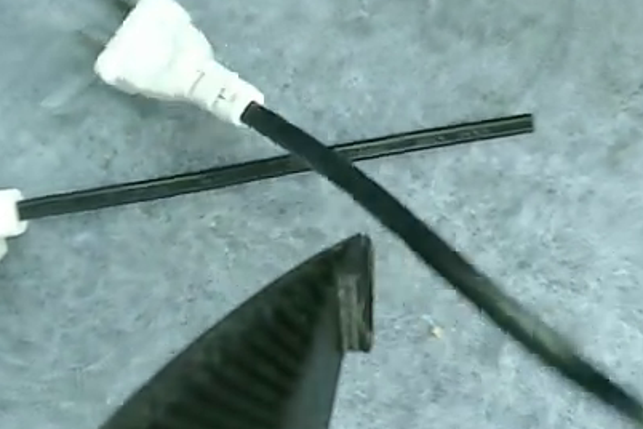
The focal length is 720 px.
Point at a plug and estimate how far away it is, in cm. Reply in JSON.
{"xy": [157, 58], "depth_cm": 16.7}
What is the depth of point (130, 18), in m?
0.17
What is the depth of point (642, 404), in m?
0.22
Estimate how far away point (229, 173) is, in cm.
18.7
